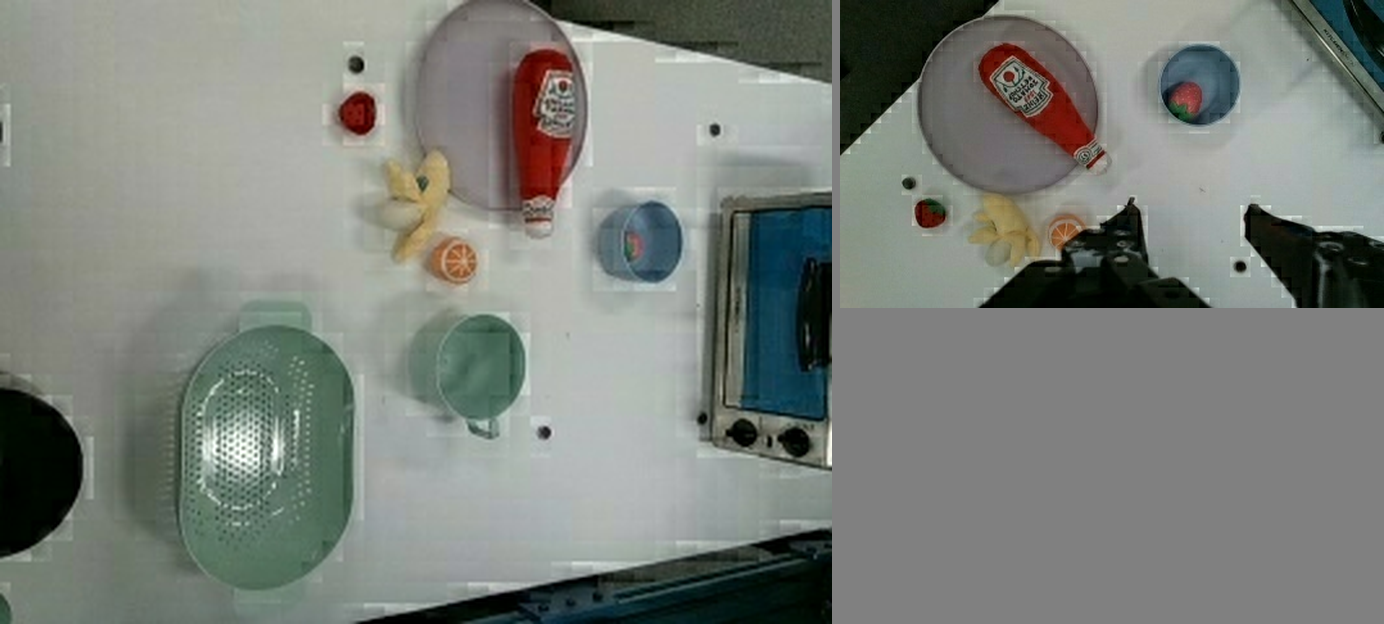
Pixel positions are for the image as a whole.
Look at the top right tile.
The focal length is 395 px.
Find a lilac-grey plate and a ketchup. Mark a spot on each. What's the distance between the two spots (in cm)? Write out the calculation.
Lilac-grey plate: pixel (969, 151), depth ≈ 55.2 cm
Ketchup: pixel (1038, 100), depth ≈ 50.5 cm
Offset in the image plane ≈ 12.4 cm
Depth offset = 55.2 - 50.5 = 4.7 cm
Total distance = √(offset in the image plane² + depth offset²) = √(12.4² + 4.7²) = 13.3 cm
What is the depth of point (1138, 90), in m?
0.562
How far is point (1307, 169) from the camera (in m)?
0.564
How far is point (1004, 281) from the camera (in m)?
0.553
